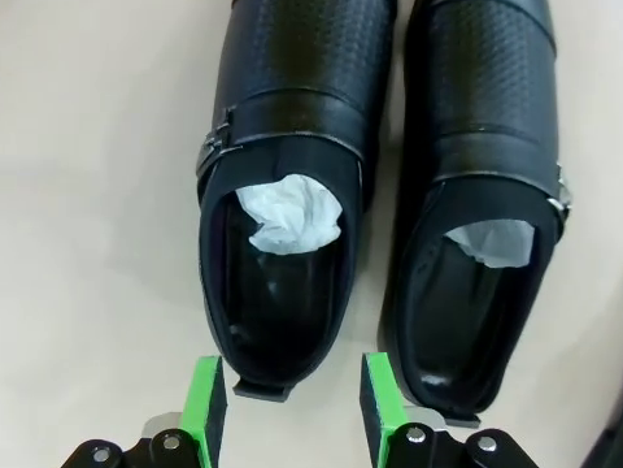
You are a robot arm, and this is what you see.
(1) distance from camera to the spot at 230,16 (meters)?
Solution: 0.230
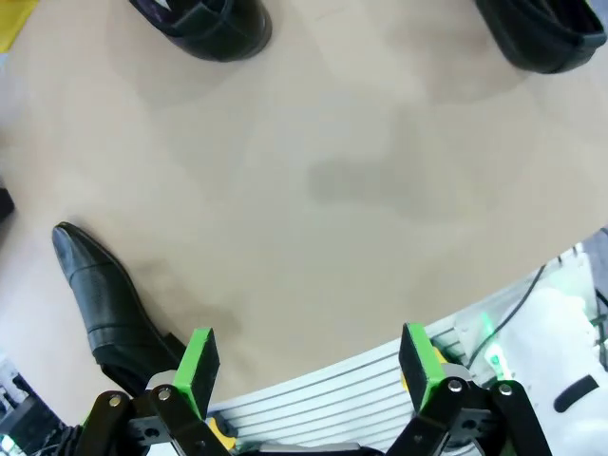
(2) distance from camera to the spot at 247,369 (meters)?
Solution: 0.405
